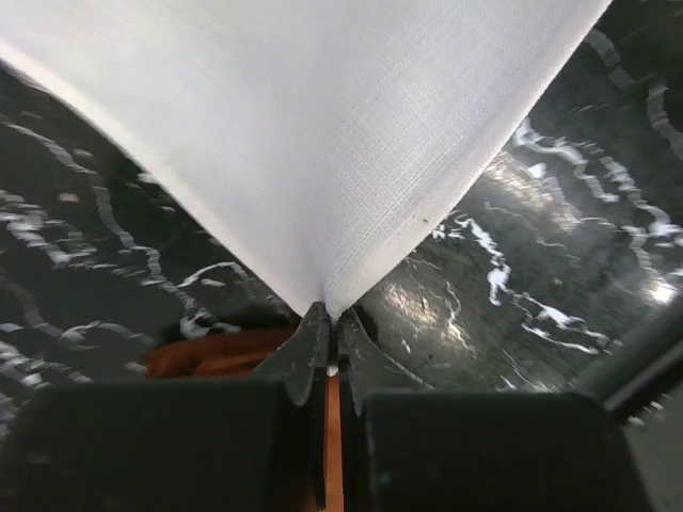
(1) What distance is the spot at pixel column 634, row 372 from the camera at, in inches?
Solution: 9.1 in
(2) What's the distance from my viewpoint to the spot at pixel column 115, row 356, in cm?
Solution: 25.8 cm
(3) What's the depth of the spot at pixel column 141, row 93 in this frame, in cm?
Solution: 19.9 cm
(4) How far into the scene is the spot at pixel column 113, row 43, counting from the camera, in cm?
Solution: 19.2 cm
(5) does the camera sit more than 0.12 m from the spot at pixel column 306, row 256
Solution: yes
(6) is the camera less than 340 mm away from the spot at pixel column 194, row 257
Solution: yes
